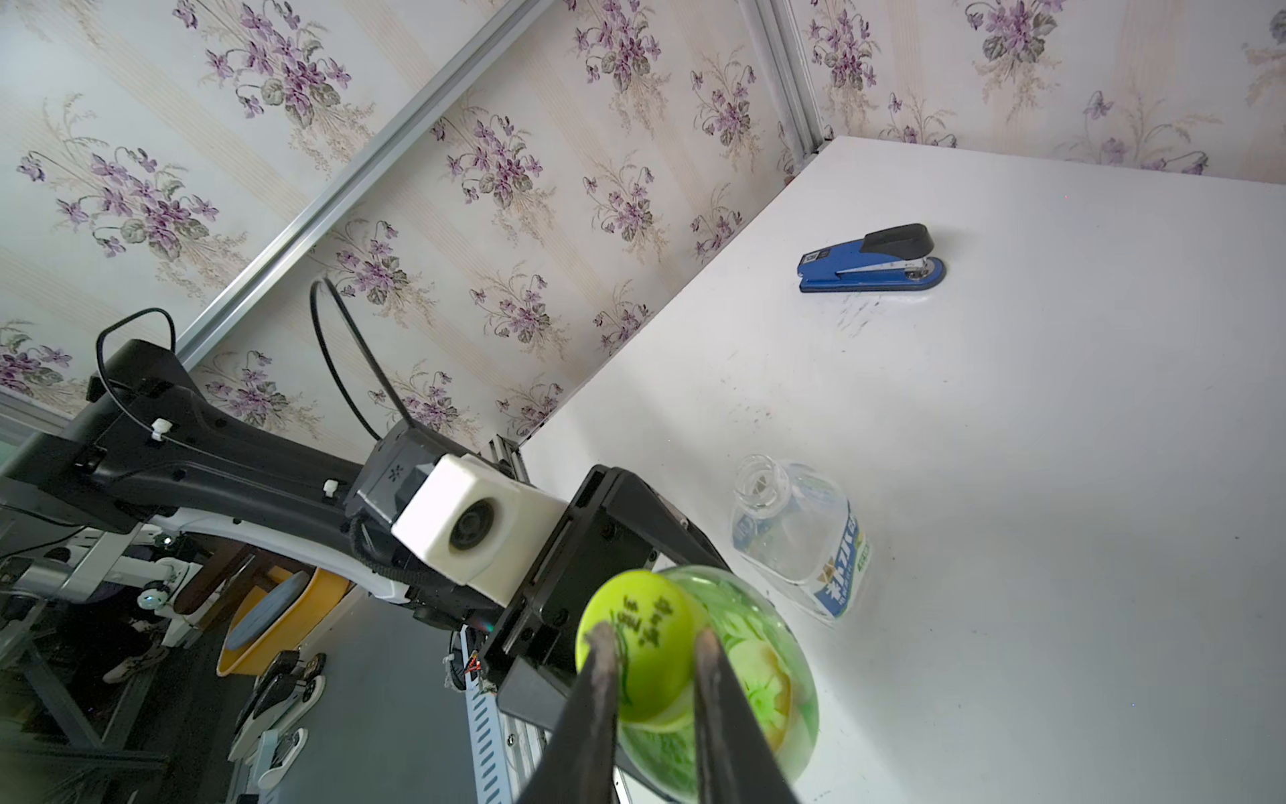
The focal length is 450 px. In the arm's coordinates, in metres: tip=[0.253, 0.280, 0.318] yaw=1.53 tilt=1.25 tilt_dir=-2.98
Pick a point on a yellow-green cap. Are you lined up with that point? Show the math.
Yellow-green cap: pixel (640, 601)
Spot straight below the gripper: (650, 656)
Error right in the image ≈ 0.002 m
Error up in the image ≈ 0.008 m
Image right, in the arm's axes = (cos(yaw), sin(yaw)) = (cos(1.53), sin(1.53)) = (0.041, 0.999)
Image up, in the arm's axes = (-sin(yaw), cos(yaw)) = (-0.999, 0.041)
Move = error right · image right + error up · image up = 0.002 · (0.041, 0.999) + 0.008 · (-0.999, 0.041) = (-0.008, 0.002) m
Goal = tip + move = (0.253, 0.280) + (-0.008, 0.002) = (0.245, 0.282) m
Distance to move = √((-0.008)² + 0.002²) = 0.008 m
Lined up (within 0.02 m)? 0.008 < 0.02, so yes
